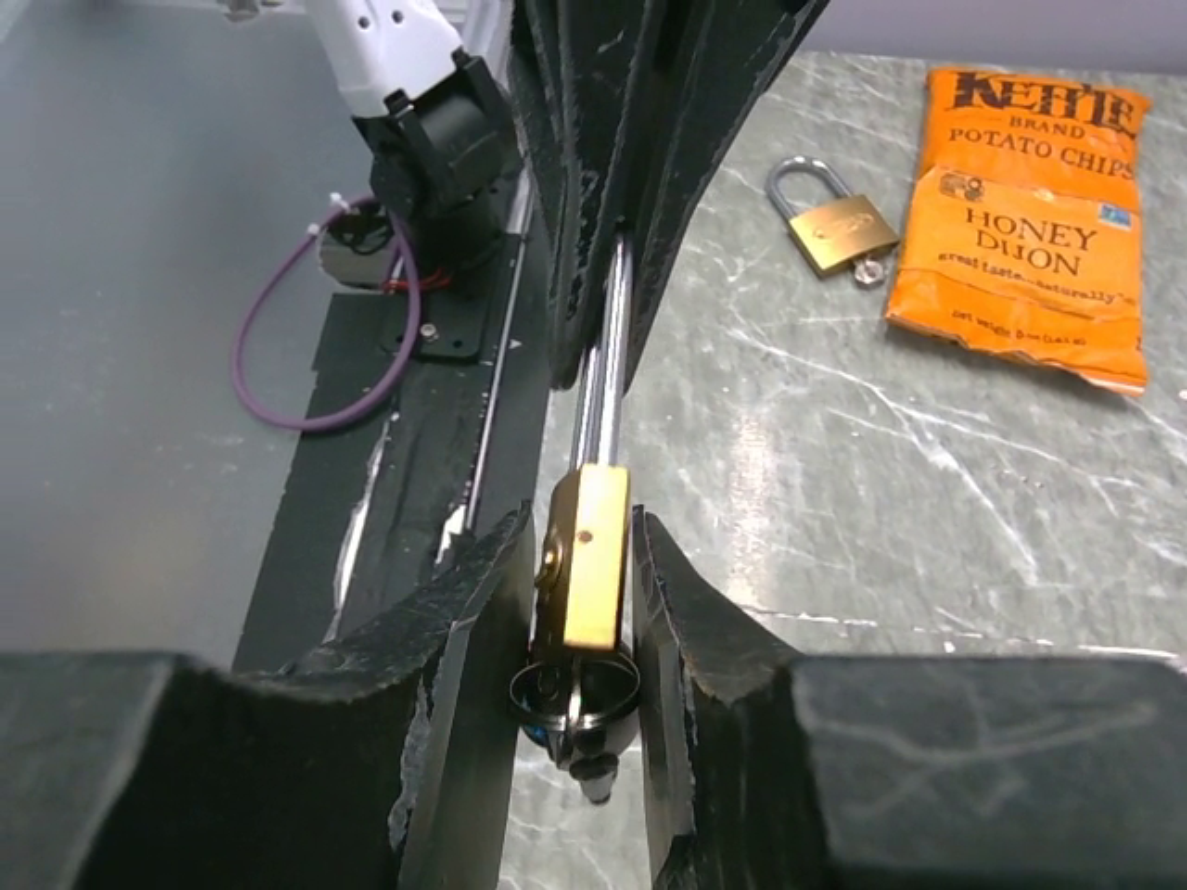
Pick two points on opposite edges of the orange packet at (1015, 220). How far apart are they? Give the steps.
Real span ≈ 16.0 cm
Opposite edges: (914, 201), (1140, 244)
Span in pixels = √((1140 − 914)² + (244 − 201)²) = 230 px
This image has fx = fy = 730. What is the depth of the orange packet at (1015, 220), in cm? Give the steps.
Distance = focal length × real span ÷ span in pixels = 730 × 16.0 ÷ 230 = 50.8 cm
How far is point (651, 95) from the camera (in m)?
0.119
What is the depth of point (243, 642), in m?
0.422
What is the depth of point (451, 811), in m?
0.076
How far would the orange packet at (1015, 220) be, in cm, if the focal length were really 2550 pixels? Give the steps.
Distance = focal length × real span ÷ span in pixels = 2550 × 16.0 ÷ 230 = 177.4 cm
